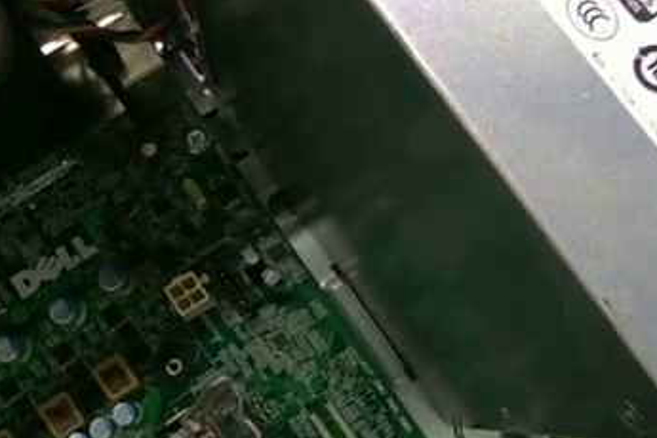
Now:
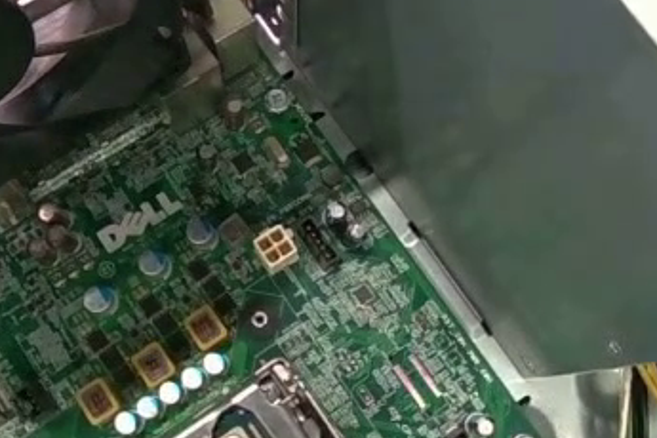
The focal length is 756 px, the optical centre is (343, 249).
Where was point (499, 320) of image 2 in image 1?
[423, 366]
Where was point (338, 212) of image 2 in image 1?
[252, 258]
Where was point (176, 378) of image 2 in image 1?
[84, 428]
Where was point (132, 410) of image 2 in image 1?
out of view
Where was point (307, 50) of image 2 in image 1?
[229, 89]
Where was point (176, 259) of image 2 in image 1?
[90, 306]
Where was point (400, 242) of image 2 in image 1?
[320, 287]
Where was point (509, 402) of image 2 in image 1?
out of view
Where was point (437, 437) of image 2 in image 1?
out of view
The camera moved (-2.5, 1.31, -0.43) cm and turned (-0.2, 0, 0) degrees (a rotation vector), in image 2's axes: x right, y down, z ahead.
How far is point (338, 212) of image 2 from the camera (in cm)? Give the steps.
In image 1: (252, 258)
Lens distortion: small
Without the rotation = (252, 258) rotated by (0.2, 0, 0) degrees = (252, 255)
Shift in x = 252 - 338 = -86 px
Pixels from centre = 252 - 343 = -91 px
Depth = (focal length * move right - pixels from centre * move ahead) / shift = (756 * (-2.5) - (-91) * (-0.43)) / (-86) = (-1890 - 39.13) / (-86) = -1929.13 / (-86) = 22.4 cm
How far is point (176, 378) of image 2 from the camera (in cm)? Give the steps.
In image 1: (84, 428)
Lens distortion: small
Without the rotation = (84, 428) rotated by (0.2, 0, 0) degrees = (84, 425)
Shift in x = 84 - 176 = -92 px
Pixels from centre = 84 - 343 = -259 px
Depth = (focal length * move right - pixels from centre * move ahead) / shift = (756 * (-2.5) - (-259) * (-0.43)) / (-92) = (-1890 - 111.37) / (-92) = -2001.37 / (-92) = 21.8 cm
